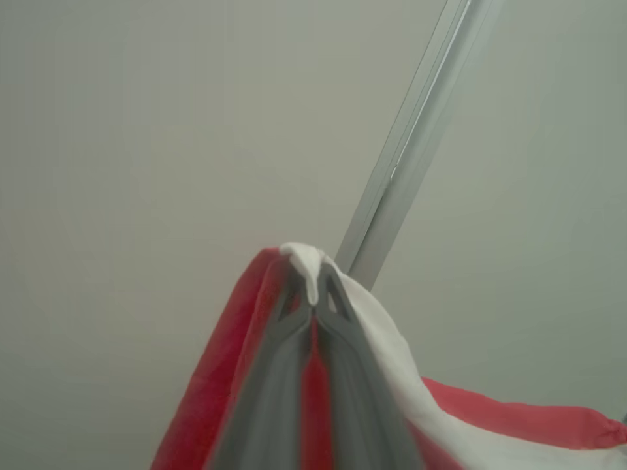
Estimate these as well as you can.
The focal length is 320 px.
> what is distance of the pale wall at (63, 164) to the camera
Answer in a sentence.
Judging by eye, the pale wall at (63, 164) is 29.0cm from the camera.
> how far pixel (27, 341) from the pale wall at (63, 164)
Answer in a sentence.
The 3D distance between pixel (27, 341) and the pale wall at (63, 164) comes to 18.4cm.
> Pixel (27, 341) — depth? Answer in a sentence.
Pixel (27, 341) sits 31.2cm from the camera.
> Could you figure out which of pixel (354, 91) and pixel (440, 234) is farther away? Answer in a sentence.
For pixel (354, 91) versus pixel (440, 234), the deeper object is pixel (440, 234).
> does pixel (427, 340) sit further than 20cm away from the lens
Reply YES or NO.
YES
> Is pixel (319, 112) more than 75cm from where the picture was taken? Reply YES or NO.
NO
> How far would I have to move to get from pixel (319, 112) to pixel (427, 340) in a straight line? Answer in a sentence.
In the real scene, pixel (319, 112) and pixel (427, 340) are separated by 40.4cm, point to point.
